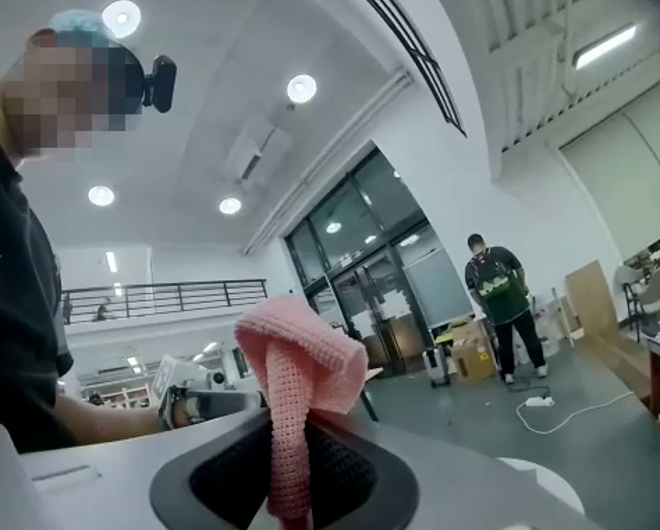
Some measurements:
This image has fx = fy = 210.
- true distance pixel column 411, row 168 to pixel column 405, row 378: 3.8 m.
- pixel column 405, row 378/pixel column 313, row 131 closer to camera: Pixel column 405, row 378.
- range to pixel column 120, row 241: 4.4 m.
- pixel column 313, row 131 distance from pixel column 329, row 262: 3.2 m.
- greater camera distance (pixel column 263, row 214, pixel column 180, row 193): Pixel column 263, row 214.
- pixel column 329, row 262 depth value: 5.3 m.
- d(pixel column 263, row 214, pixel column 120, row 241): 4.4 m.
